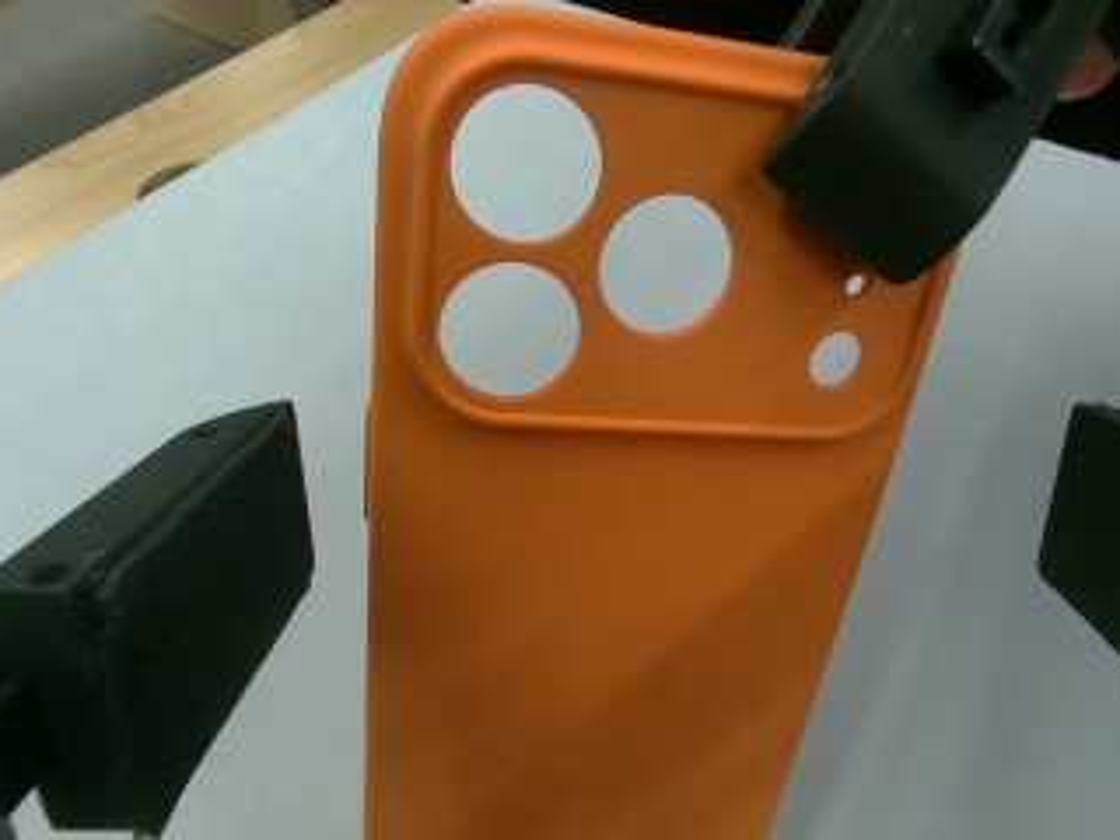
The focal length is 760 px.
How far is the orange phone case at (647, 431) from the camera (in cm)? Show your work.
Actual size ≈ 6.6 cm
Endpoints: (373, 420), (897, 442)
Size in pixels = √((897 − 373)² + (442 − 420)²) = 524 px
Distance from the camera = focal length × actual size ÷ size in pixels = 760 × 6.6 ÷ 524 = 9.6 cm
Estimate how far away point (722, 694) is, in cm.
11.3
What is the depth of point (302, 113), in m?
0.383
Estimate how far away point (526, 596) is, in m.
0.100
